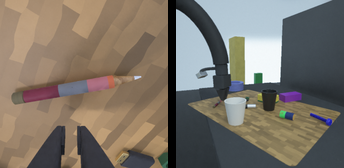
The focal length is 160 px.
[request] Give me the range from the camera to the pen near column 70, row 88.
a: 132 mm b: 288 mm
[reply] a
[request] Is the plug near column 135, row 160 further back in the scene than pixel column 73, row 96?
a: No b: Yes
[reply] b
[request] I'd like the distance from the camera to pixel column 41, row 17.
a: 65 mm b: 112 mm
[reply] b
